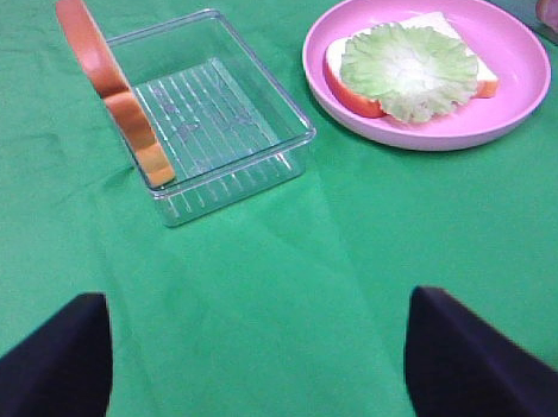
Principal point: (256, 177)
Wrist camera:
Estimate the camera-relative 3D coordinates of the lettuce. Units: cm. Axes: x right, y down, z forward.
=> (13.9, -9.3, 51.0)
